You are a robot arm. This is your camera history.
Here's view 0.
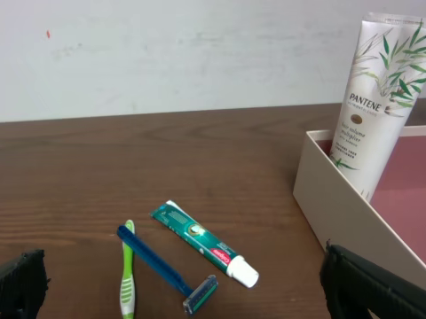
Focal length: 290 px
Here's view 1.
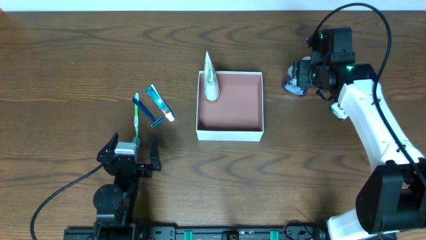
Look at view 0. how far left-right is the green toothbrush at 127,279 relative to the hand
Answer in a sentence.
Compared with the fingertips, the green toothbrush at 127,279 sits off to the side by 44 mm to the left.
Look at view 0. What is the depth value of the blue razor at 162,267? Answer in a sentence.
Relative to the camera, the blue razor at 162,267 sits at a depth of 273 mm.
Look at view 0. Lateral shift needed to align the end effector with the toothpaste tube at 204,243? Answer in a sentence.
Relative to the jaws, the side-to-side position of the toothpaste tube at 204,243 is 27 mm to the right.
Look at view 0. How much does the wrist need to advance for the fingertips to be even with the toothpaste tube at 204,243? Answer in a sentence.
Moving straight along its axis, the tool tip reaches the level of the toothpaste tube at 204,243 after 152 mm.
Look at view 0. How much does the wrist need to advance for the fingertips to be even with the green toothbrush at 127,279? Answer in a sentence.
Along where the gripper points, the separation between its tips and the green toothbrush at 127,279 is 113 mm.
